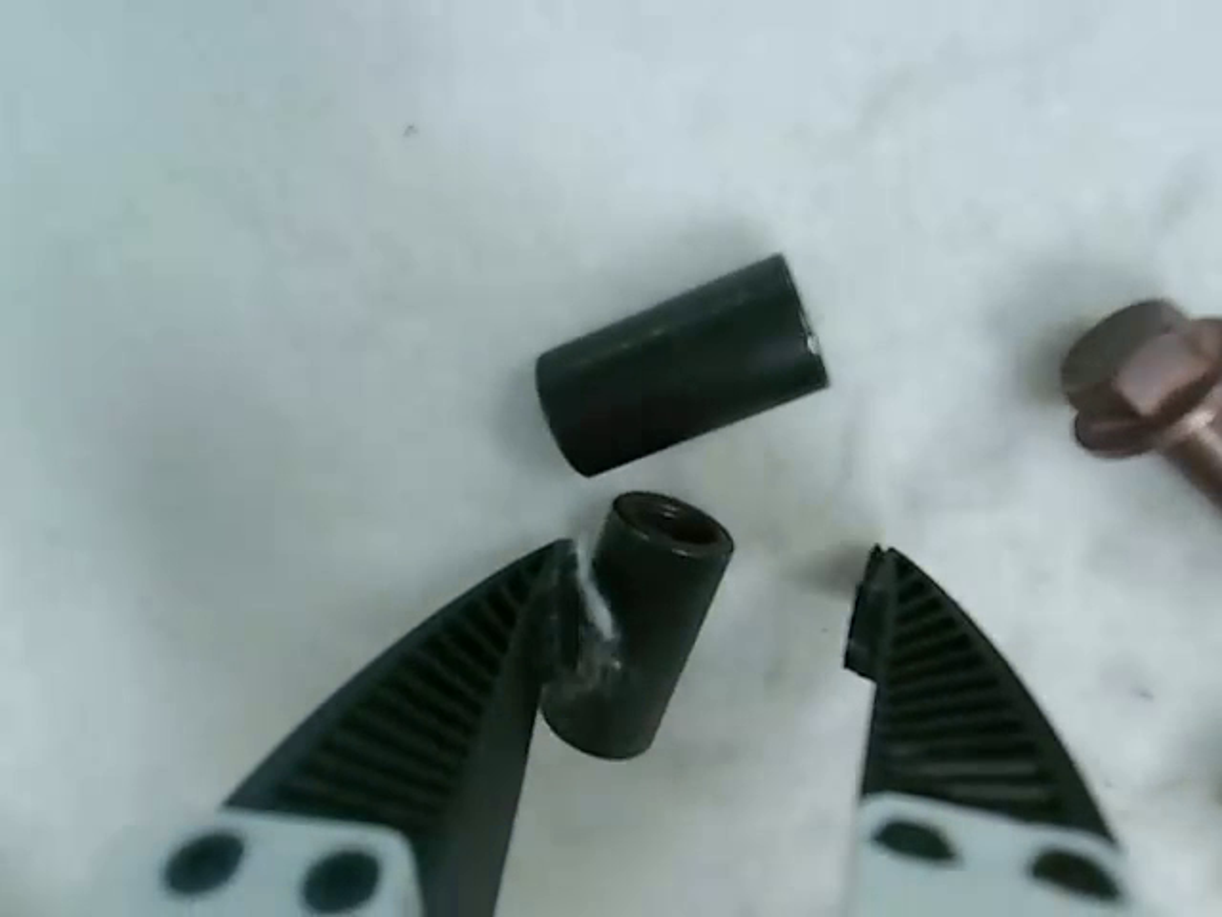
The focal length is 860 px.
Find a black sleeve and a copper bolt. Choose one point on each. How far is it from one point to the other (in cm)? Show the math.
Black sleeve: pixel (638, 621), depth ~ 12.7 cm
Copper bolt: pixel (1142, 379), depth ~ 11.9 cm
Gap in the image plane ~ 7.8 cm
Depth gap = 12.7 - 11.9 = 0.8 cm
Distance = sqrt(gap in the image plane**2 + depth gap**2) = sqrt(7.8**2 + 0.8**2) = 7.8 cm
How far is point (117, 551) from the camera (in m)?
0.159
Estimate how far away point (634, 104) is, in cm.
13.1
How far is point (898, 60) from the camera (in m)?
0.126
